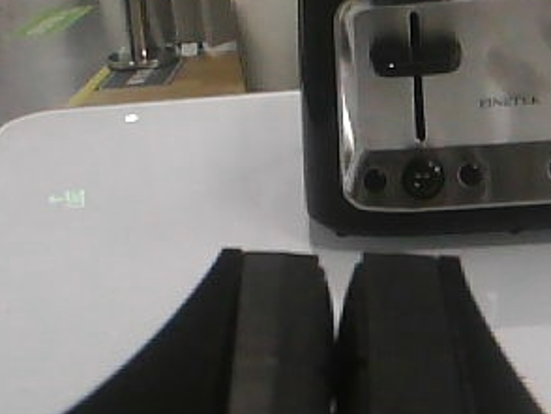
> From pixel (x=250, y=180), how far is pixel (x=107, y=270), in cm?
15.9 cm.
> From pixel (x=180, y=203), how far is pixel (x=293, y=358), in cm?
60.9 cm.
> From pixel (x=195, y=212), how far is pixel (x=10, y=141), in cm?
27.8 cm.
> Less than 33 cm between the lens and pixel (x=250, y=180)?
No.
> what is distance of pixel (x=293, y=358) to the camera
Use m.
0.098 m.
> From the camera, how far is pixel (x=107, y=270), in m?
0.610 m.
